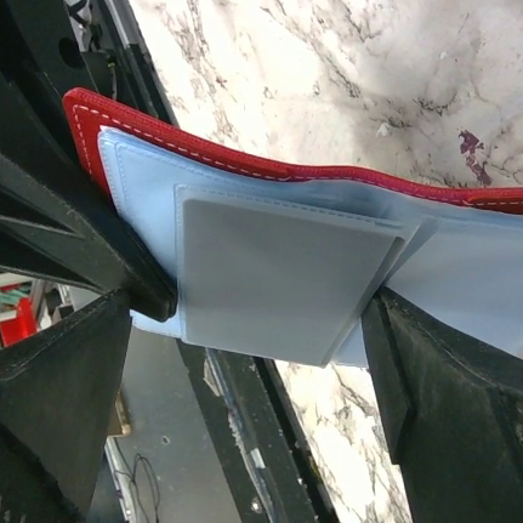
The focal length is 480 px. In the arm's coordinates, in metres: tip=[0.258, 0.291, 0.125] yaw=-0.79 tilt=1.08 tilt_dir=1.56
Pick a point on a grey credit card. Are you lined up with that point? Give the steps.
Grey credit card: pixel (282, 268)
Where the gripper would land if lowered straight down: (248, 297)
Offset right in the image ~ 0.018 m
Offset up in the image ~ 0.014 m
Image right, in the arm's axes = (cos(yaw), sin(yaw)) = (cos(-0.79), sin(-0.79)) = (0.704, -0.710)
Image up, in the arm's axes = (-sin(yaw), cos(yaw)) = (0.710, 0.704)
Move = offset right * image right + offset up * image up = 0.018 * (0.704, -0.710) + 0.014 * (0.710, 0.704) = (0.023, -0.003) m
Target = tip + move = (0.258, 0.291) + (0.023, -0.003) = (0.281, 0.288) m
Length of the move = sqrt(0.023**2 + (-0.003)**2) = 0.023 m
Lined up (within 0.02 m)? 0.023 >= 0.02, so no
